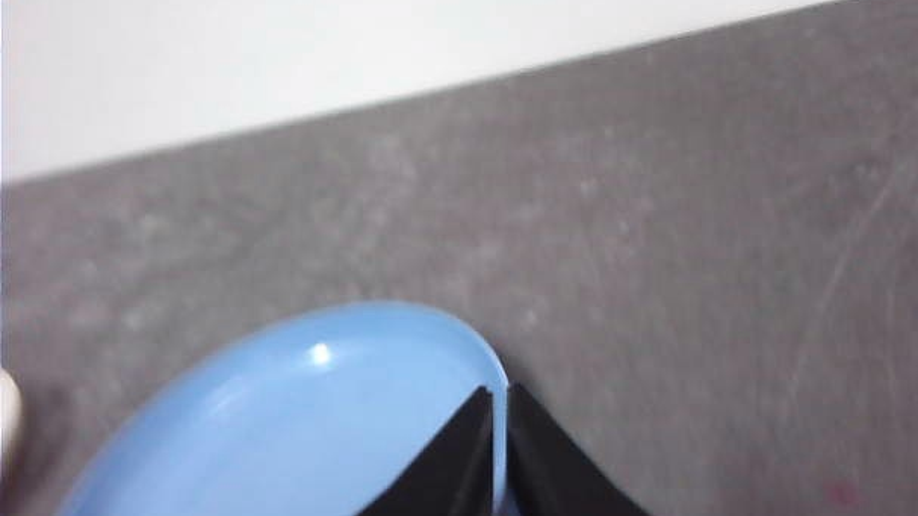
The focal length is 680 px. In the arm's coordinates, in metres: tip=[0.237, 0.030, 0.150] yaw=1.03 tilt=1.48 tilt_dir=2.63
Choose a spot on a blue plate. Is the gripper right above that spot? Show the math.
Blue plate: pixel (286, 466)
Where the gripper would land: below the image
Error right in the image ≈ -0.137 m
Error up in the image ≈ 0.137 m
Image right, in the arm's axes = (cos(yaw), sin(yaw)) = (cos(1.03), sin(1.03)) = (0.515, 0.857)
Image up, in the arm's axes = (-sin(yaw), cos(yaw)) = (-0.857, 0.515)
Move = error right × image right + error up × image up = -0.137 × (0.515, 0.857) + 0.137 × (-0.857, 0.515) = (-0.188, -0.047) m
Target = tip + move = (0.237, 0.030) + (-0.188, -0.047) = (0.049, -0.017) m
Length of the move = √((-0.188)² + (-0.047)²) = 0.194 m
Lined up (within 0.02 m)? 0.194 ≥ 0.02, so no
